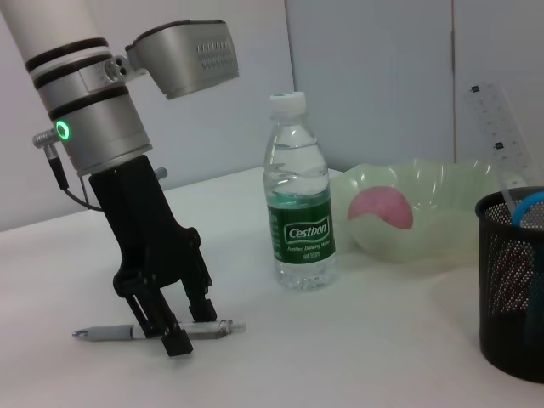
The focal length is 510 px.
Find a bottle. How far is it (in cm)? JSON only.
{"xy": [297, 205], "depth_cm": 44.7}
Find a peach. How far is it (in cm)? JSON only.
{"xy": [382, 208], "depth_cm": 52.4}
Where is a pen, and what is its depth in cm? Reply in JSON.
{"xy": [217, 326], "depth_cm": 42.5}
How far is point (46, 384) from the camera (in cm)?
39.3
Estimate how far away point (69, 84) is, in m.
0.327
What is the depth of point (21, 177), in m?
0.788
